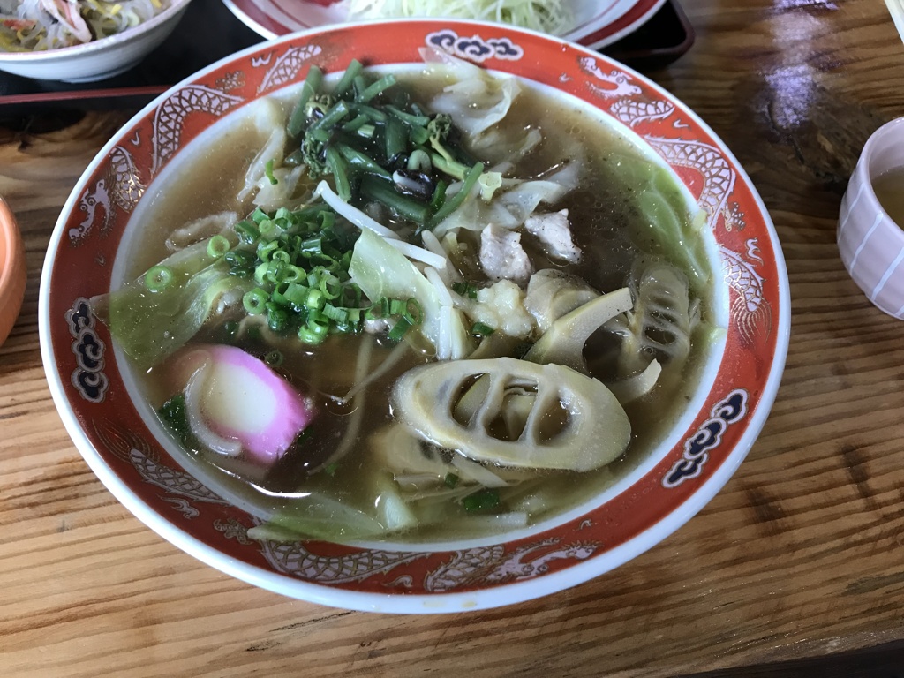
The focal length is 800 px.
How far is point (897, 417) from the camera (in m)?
0.273
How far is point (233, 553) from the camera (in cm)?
21.3
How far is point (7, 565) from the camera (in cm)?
24.6
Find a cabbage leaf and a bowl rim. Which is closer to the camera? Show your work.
Cabbage leaf: at (166, 306), depth ≈ 27.1 cm
Bowl rim: at (418, 598), depth ≈ 20.7 cm
Comparison: 20.7 < 27.1
Closer: bowl rim
